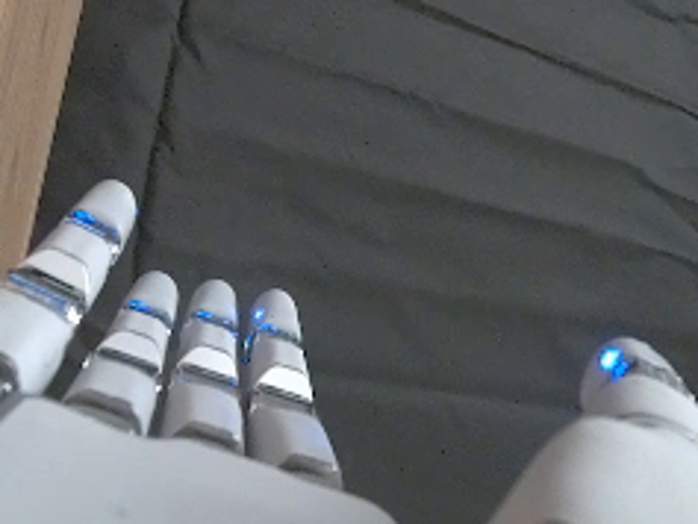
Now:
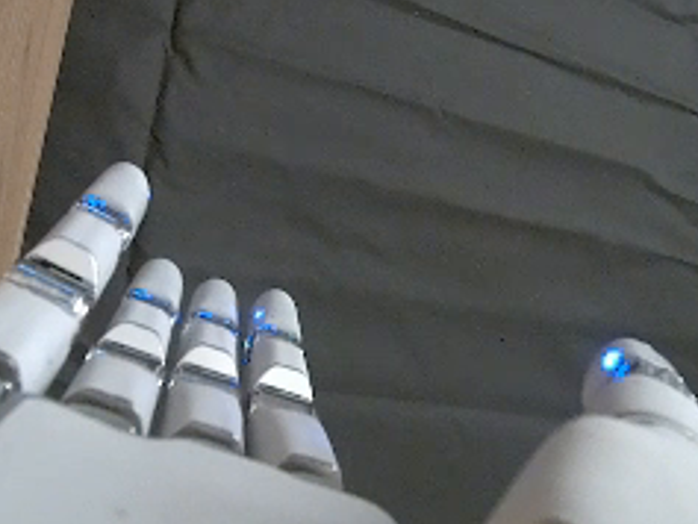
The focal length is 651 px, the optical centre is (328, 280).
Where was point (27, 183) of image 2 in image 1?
[40, 164]
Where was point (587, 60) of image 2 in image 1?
[582, 57]
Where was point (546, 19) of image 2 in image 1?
[542, 16]
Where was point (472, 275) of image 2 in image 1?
[468, 264]
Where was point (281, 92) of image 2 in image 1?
[284, 83]
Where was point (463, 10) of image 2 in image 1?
[462, 6]
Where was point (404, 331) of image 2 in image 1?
[401, 318]
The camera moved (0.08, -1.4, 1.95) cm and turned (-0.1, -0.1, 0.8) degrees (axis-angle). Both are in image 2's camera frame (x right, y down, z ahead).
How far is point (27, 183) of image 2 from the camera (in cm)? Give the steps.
Same point in image 1: (40, 164)
Lens distortion: small, but non-square pixels can throw off triangulation
Depth ≈ 46.1 cm
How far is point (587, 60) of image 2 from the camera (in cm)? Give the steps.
Same point in image 1: (582, 57)
Lens distortion: small, but non-square pixels can throw off triangulation
Depth ≈ 73.5 cm
